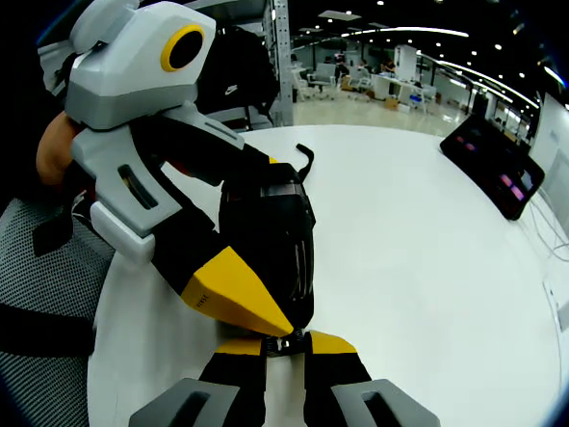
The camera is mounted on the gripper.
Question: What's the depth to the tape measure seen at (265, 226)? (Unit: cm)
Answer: Around 9.3 cm.

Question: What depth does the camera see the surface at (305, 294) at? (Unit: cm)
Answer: Around 10.7 cm.

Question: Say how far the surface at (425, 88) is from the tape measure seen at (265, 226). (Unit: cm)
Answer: Around 511.7 cm.

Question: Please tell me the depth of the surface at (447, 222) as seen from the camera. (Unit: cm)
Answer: Around 18.6 cm.

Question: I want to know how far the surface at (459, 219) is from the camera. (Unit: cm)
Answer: Around 18.7 cm.

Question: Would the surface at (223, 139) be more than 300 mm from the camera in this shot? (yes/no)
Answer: No.

